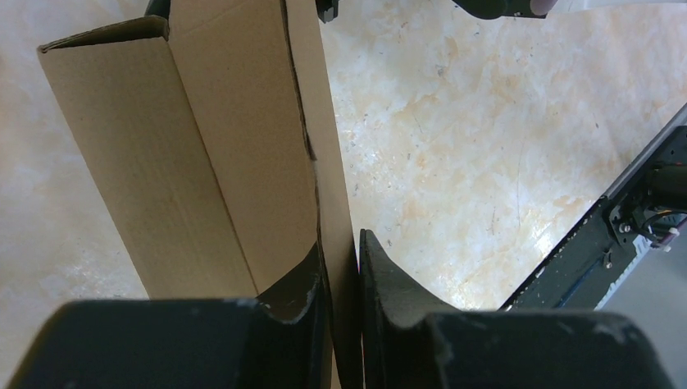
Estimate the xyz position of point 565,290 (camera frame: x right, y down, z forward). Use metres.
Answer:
(0.283, 0.123, 0.444)

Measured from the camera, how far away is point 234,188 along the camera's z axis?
163 millimetres

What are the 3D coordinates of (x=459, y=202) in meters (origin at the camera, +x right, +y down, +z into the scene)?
(0.120, 0.008, 0.364)

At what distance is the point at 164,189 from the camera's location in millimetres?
175

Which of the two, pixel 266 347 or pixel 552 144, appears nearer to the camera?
pixel 266 347

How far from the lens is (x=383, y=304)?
74 mm

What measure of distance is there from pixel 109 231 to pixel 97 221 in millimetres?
11

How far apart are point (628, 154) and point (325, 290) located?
1.786 ft

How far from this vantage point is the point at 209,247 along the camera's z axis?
0.599ft

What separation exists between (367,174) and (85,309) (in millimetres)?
292

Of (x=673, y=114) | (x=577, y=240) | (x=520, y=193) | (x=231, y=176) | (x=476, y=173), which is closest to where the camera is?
(x=231, y=176)

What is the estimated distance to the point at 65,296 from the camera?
0.798ft

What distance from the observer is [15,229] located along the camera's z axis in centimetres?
22.8

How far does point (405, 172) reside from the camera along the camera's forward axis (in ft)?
1.10

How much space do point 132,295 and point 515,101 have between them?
0.40 m

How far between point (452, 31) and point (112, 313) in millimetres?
367

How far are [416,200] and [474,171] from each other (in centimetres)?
7.5

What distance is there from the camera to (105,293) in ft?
0.83

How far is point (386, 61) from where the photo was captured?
0.31 m

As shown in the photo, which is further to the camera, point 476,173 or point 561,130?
point 561,130

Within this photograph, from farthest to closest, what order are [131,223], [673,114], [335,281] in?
[673,114] > [131,223] > [335,281]

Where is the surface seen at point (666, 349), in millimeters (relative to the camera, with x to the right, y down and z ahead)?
(519, 249, 559)

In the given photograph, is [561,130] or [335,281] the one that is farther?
[561,130]
